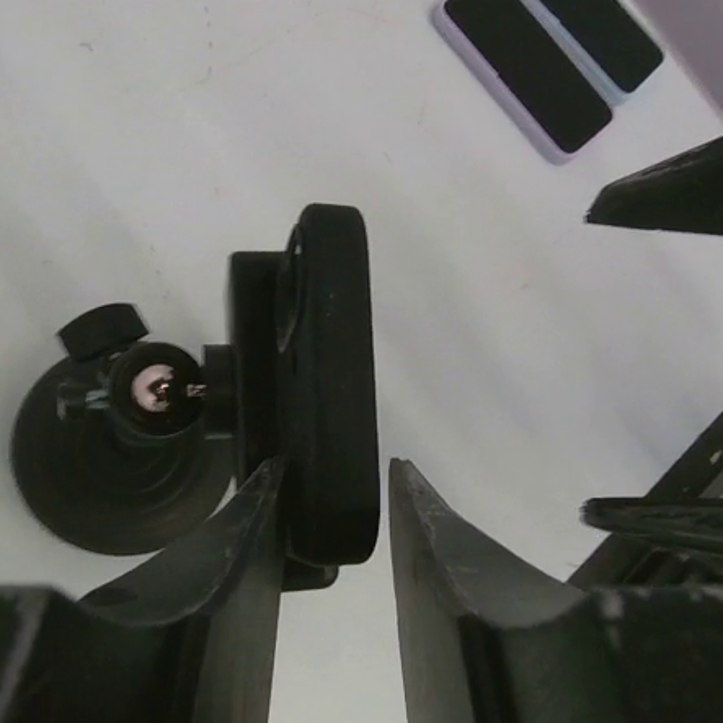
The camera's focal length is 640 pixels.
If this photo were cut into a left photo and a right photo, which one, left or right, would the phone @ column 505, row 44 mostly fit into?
right

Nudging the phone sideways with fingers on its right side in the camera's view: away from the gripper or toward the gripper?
toward the gripper

